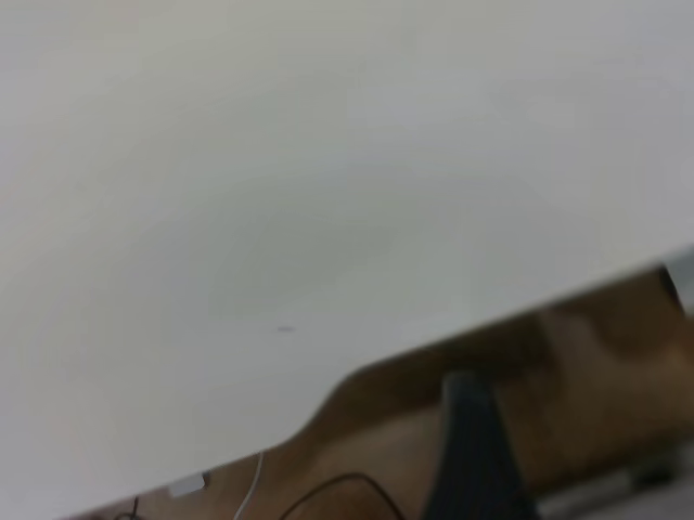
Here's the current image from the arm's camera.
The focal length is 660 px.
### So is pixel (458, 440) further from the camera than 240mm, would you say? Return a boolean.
False

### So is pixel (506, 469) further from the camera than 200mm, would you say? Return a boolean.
False

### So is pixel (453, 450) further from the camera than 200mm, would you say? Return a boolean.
False

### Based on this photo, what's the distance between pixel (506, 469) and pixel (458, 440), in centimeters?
approx 0.9cm

